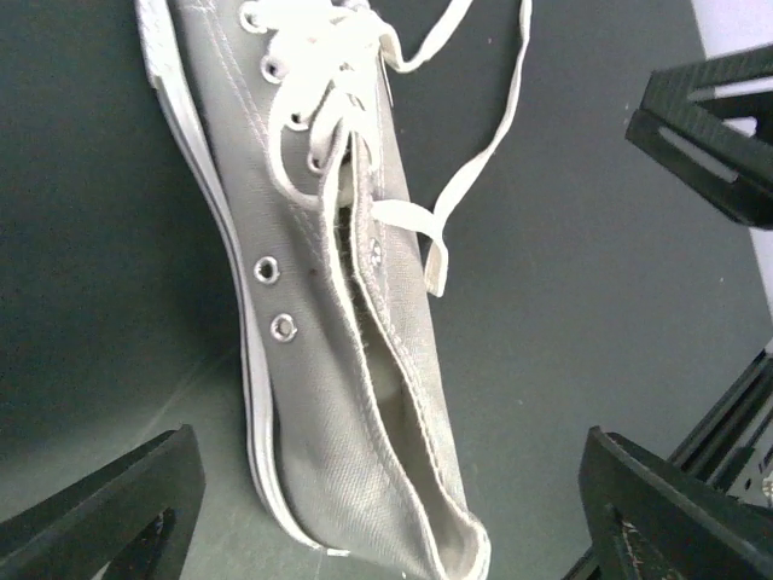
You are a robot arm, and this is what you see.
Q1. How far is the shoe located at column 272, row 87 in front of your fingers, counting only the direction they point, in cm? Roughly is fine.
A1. About 8 centimeters.

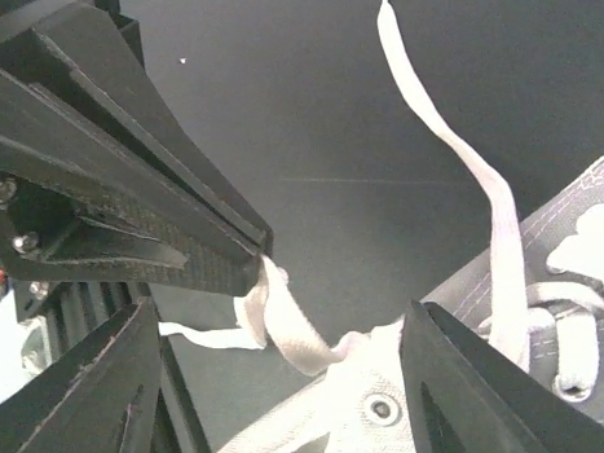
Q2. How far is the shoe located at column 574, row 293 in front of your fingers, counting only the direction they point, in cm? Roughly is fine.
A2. About 3 centimeters.

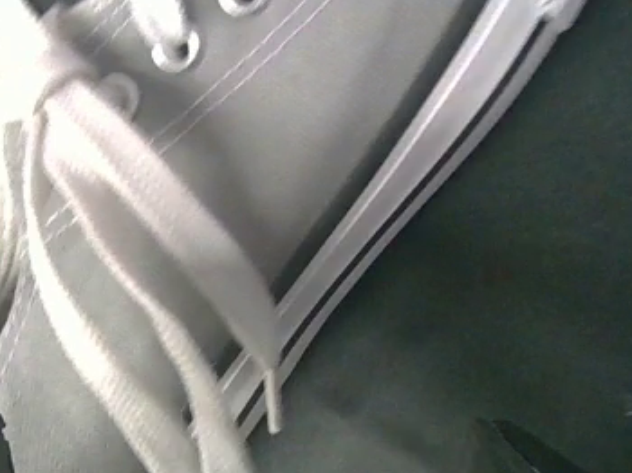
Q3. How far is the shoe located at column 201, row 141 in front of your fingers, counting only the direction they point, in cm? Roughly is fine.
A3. About 6 centimeters.

